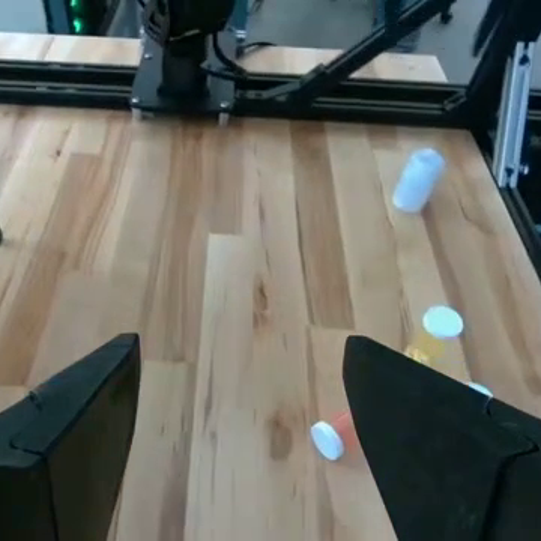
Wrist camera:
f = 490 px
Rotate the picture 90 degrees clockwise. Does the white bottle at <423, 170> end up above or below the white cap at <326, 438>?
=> Below.
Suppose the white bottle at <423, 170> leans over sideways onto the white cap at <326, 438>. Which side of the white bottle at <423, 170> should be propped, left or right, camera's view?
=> Left.
